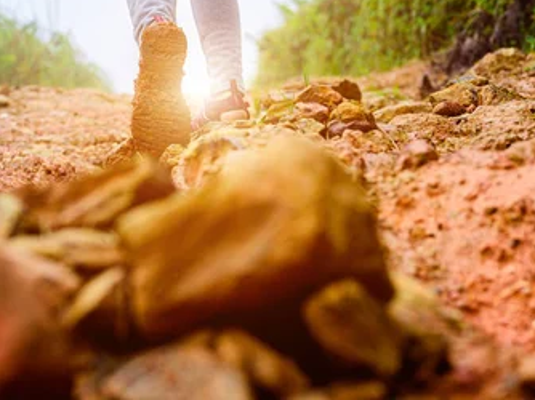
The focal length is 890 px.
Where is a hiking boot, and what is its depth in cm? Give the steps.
Pixel: (160, 90)
Opposite edges: (157, 157), (164, 20)
Apparent span = √((164 - 157)² + (157 - 20)²) = 137 px
True span ≈ 26.0 cm
Depth = focal length × true span / apparent span = 890 × 26.0 / 137 = 168.9 cm
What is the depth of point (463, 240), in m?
1.193
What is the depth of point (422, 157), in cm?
132.8
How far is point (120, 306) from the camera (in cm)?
95.8
